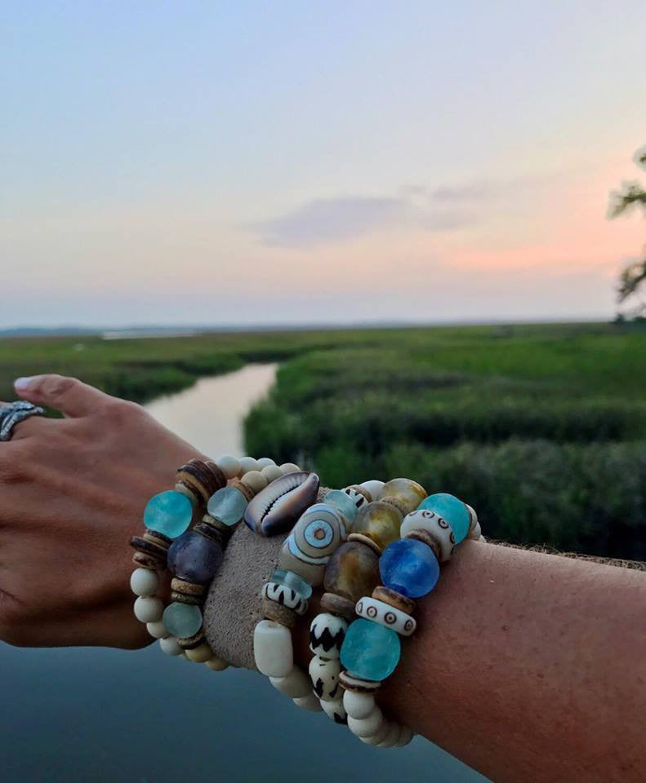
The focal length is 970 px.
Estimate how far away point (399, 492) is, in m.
0.30
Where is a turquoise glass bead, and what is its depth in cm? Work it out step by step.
Location: (370, 650)
Opposite edges: (350, 624), (389, 675)
Size in the image = sqrt((389 - 350)**2 + (675 - 624)**2) = 64 px
True size ~ 1.7 cm
Depth = focal length * true size / size in the image = 970 * 1.7 / 64 = 25.8 cm
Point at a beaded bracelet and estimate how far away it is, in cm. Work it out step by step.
Location: (193, 547)
Opposite edges: (160, 647), (227, 454)
Size in the image = sqrt((227 - 160)**2 + (647 - 454)**2) = 204 px
True size ~ 6.7 cm
Depth = focal length * true size / size in the image = 970 * 6.7 / 204 = 31.9 cm
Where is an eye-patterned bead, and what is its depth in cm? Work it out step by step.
Location: (312, 543)
Opposite edges: (297, 573), (330, 506)
Size in the image = sqrt((330 - 297)**2 + (573 - 506)**2) = 75 px
True size ~ 2.2 cm
Depth = focal length * true size / size in the image = 970 * 2.2 / 75 = 28.5 cm
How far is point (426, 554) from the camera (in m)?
0.27
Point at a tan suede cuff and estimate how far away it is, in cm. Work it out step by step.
Location: (240, 594)
Opposite edges: (225, 660), (253, 533)
Size in the image = sqrt((253 - 225)**2 + (660 - 533)**2) = 130 px
True size ~ 4.0 cm
Depth = focal length * true size / size in the image = 970 * 4.0 / 130 = 29.8 cm
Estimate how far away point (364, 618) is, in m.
0.27
